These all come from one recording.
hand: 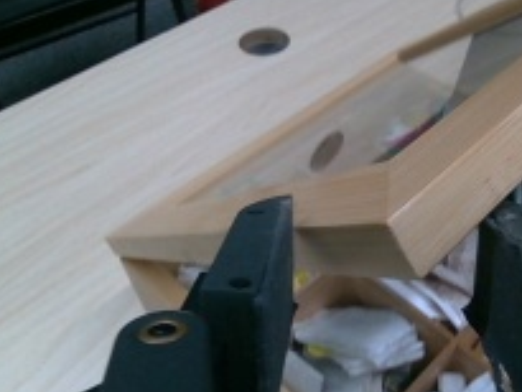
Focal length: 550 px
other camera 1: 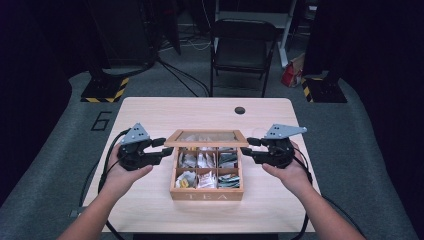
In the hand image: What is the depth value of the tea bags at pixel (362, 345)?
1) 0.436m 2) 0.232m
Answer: 2) 0.232m
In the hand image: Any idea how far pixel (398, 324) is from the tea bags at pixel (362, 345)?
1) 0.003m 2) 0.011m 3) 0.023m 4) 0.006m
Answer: 3) 0.023m
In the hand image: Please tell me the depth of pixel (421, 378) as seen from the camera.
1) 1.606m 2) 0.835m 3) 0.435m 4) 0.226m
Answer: 4) 0.226m
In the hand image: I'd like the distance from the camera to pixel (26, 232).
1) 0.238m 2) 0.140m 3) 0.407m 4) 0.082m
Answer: 3) 0.407m
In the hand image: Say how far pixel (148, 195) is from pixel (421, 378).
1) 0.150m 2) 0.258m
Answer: 2) 0.258m
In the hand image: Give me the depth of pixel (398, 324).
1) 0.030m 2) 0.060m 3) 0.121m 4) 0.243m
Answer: 4) 0.243m
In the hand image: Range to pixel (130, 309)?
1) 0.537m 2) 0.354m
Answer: 2) 0.354m
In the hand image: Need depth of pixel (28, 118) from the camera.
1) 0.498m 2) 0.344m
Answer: 1) 0.498m
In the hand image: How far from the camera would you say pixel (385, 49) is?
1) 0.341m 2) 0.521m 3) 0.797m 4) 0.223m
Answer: 2) 0.521m
